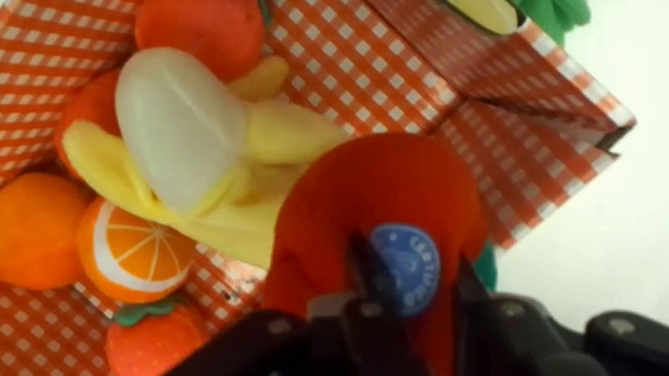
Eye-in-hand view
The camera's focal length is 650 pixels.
Depth to the point at (x=337, y=97), please.
(1) 307 millimetres
(2) 164 millimetres
(1)

Depth to the point at (x=442, y=96), please.
(1) 303 millimetres
(2) 154 millimetres
(3) 78 millimetres
(4) 40 millimetres
(1)

Depth reading at the point at (x=193, y=126)?
(1) 134 millimetres
(2) 74 millimetres
(3) 242 millimetres
(3)

At what distance from the camera does the point at (x=415, y=330) appear?
(1) 77 millimetres
(2) 152 millimetres
(3) 20 millimetres
(4) 39 millimetres
(2)

